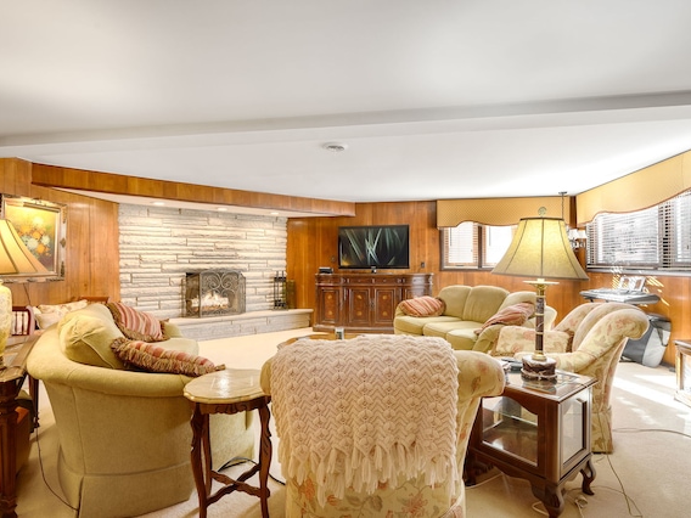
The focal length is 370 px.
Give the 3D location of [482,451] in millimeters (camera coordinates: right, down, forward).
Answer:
(735, 1037, 2011)

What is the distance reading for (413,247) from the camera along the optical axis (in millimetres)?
6528

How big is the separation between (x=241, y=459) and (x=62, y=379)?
111cm

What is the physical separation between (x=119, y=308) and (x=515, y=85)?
338 cm

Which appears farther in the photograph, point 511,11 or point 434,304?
point 434,304

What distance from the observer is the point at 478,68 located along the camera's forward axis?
2.00m

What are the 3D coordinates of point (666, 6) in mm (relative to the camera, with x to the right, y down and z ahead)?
(1300, -1024, 1519)

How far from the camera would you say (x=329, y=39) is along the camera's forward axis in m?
1.74

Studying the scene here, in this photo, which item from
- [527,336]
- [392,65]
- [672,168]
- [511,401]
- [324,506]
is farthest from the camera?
[672,168]

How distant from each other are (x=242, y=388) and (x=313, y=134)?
75.2 inches

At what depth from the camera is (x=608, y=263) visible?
5.23 m

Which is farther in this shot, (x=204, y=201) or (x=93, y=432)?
(x=204, y=201)

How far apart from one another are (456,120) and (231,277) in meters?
4.76

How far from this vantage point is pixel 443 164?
405cm

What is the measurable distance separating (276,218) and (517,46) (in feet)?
18.0

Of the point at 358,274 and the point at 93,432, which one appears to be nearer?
the point at 93,432

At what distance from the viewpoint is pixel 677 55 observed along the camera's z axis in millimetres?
1867

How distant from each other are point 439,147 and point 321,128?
1.30 meters

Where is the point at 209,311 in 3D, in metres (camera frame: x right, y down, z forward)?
(-2.19, 0.85, 6.00)

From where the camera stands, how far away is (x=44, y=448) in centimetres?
242

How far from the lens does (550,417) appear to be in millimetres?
1723

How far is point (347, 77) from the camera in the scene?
209 centimetres

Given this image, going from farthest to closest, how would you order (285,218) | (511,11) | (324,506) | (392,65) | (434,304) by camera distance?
(285,218) → (434,304) → (392,65) → (511,11) → (324,506)
